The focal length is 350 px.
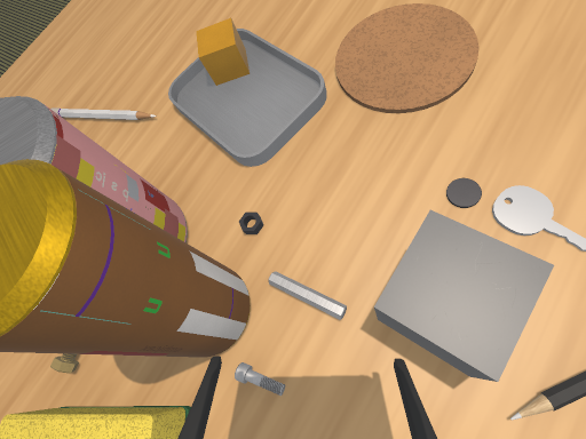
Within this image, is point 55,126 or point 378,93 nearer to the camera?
point 55,126

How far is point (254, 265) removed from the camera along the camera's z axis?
214mm

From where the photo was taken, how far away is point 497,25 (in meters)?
0.234

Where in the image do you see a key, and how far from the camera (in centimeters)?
[531,215], 18.2 centimeters

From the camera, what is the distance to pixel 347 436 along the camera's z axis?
0.169m

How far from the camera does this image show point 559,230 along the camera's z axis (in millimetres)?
177

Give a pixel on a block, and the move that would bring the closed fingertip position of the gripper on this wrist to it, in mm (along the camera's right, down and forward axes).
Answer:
(462,295), offset (60, -22, 7)

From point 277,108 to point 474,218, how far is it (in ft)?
0.488

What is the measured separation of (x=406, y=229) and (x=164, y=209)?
14.2 cm

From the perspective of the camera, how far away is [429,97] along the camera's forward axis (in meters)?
0.222

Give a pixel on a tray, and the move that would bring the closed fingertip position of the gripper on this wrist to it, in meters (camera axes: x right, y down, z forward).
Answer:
[252,101], offset (-0.035, -0.140, 0.132)

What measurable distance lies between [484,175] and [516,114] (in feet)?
0.147

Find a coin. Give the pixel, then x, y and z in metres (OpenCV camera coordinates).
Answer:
(464, 192), at (0.096, -0.015, 0.196)

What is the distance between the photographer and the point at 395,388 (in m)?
0.172

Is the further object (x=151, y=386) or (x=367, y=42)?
(x=367, y=42)

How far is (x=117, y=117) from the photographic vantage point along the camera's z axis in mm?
287

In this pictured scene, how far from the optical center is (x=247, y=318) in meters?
0.198

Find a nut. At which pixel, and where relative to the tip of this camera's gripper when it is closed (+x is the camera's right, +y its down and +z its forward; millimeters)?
(250, 217), offset (-32, -53, 95)

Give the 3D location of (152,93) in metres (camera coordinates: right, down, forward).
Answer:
(-0.118, -0.107, 0.295)

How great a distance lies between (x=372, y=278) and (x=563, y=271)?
9.2 centimetres

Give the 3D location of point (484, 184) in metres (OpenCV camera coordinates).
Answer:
(0.108, -0.020, 0.197)

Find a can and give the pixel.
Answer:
[104,276]

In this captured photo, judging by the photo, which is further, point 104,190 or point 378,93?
point 378,93
